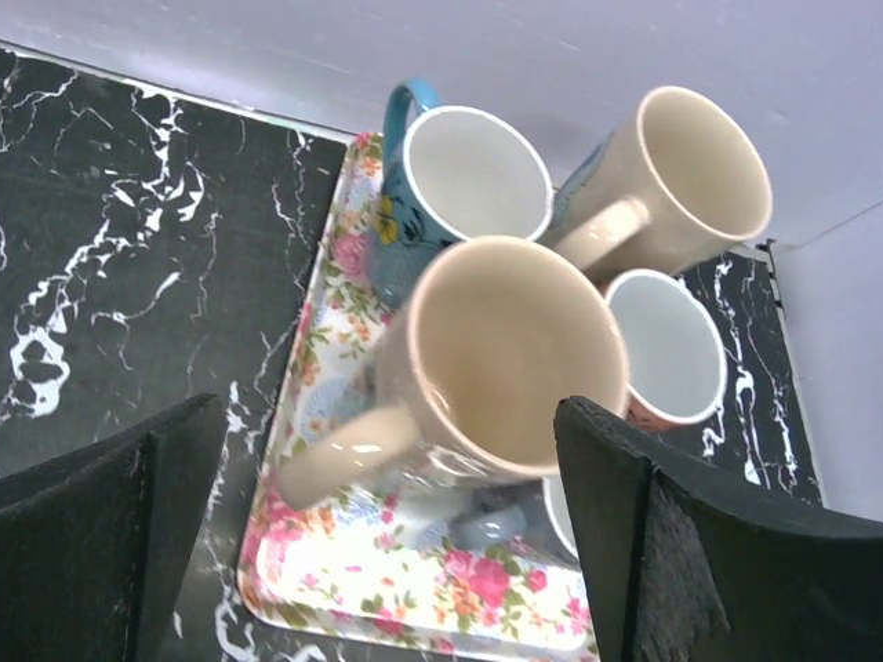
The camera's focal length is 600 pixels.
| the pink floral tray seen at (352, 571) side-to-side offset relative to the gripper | Left by 2.4 cm |
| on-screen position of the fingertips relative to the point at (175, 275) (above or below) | Below |
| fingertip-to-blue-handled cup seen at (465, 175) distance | 19.6 cm |
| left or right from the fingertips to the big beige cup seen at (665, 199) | Right |
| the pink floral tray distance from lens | 30.1 cm |
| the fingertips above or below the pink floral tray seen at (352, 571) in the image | Above |
